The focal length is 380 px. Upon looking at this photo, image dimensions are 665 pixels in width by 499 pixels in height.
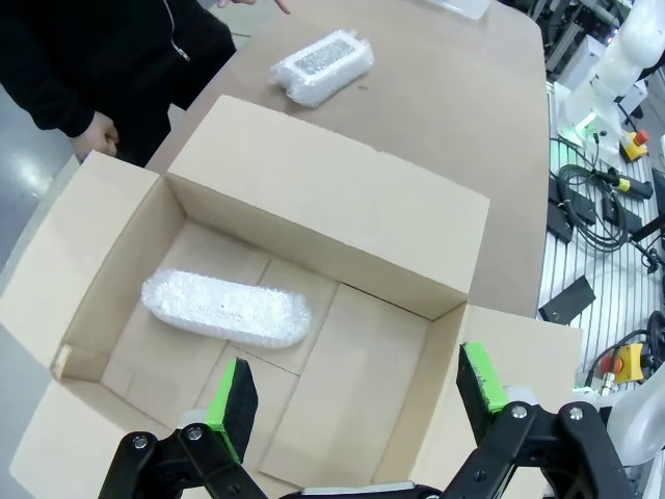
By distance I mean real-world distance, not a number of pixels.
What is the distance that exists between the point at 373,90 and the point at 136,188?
0.418 m

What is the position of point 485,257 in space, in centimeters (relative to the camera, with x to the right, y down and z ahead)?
(21.7, 0.6, 50.2)

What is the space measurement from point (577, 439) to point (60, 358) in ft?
1.292

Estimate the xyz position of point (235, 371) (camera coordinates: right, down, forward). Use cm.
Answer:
(-3.4, 4.1, 12.4)

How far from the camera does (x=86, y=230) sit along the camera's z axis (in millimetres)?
339

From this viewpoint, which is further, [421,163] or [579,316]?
[579,316]

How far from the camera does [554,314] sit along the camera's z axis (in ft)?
2.044

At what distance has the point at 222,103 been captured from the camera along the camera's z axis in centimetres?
40.8

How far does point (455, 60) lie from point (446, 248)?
494 millimetres

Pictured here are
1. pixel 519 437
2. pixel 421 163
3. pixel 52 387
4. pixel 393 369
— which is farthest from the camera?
pixel 421 163

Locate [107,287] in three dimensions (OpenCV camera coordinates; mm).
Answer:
(-236, 36, 346)

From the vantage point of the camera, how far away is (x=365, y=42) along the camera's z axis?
574 mm

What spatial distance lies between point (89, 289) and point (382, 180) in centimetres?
32.4

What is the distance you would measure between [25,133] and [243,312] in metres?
2.165

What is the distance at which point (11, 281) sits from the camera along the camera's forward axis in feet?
1.023

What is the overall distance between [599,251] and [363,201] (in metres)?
0.659

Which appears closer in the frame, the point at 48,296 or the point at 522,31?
the point at 48,296

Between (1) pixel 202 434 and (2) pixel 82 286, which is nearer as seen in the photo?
(1) pixel 202 434

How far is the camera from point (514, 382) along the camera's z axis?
31.0 centimetres

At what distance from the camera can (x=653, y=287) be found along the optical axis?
689 millimetres

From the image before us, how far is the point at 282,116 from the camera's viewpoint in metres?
0.410

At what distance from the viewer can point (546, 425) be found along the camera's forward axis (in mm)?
86

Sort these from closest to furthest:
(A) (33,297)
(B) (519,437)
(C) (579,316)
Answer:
(B) (519,437) < (A) (33,297) < (C) (579,316)
